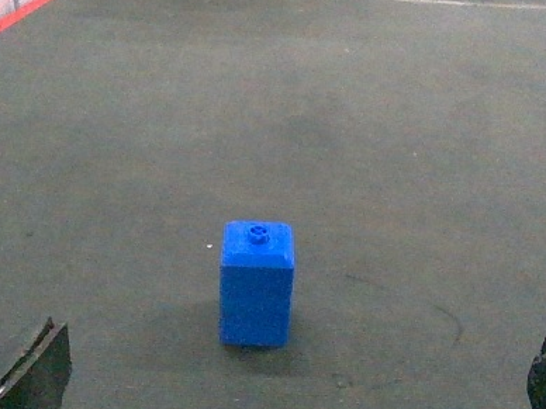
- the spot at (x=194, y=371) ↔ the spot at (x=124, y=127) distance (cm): 39
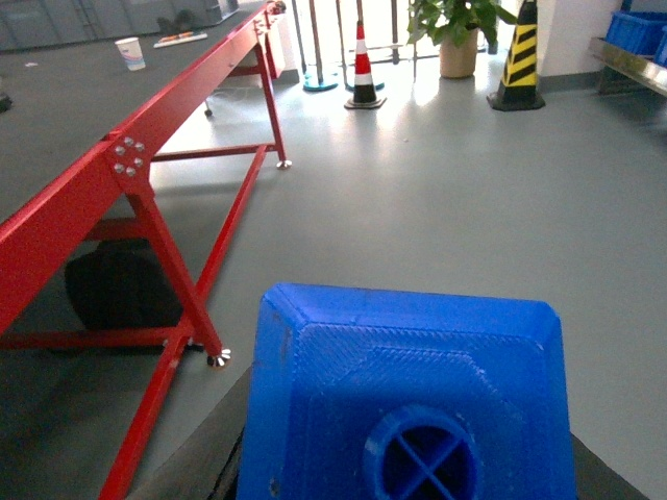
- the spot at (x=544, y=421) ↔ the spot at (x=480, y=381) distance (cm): 1
